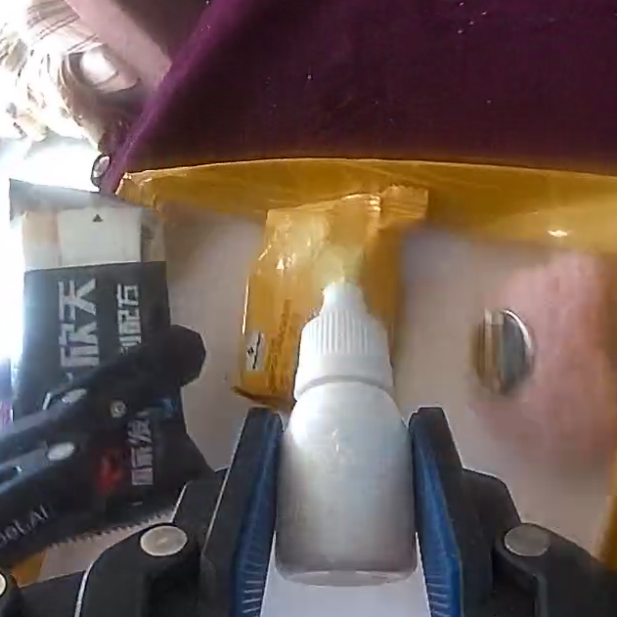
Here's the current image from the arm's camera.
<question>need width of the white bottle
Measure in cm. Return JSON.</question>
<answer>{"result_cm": 2.3}</answer>
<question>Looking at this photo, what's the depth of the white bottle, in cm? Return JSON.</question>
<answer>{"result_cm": 9.9}</answer>
